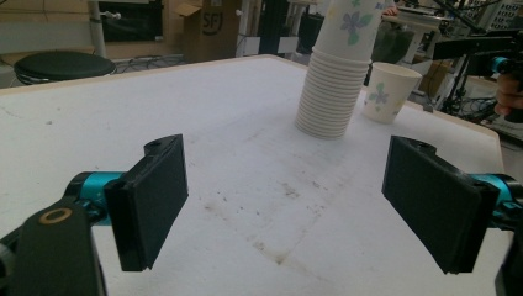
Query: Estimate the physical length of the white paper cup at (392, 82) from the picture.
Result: 3.9 inches.
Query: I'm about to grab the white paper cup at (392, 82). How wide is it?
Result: 2.2 inches.
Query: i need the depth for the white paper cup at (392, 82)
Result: 15.3 inches.
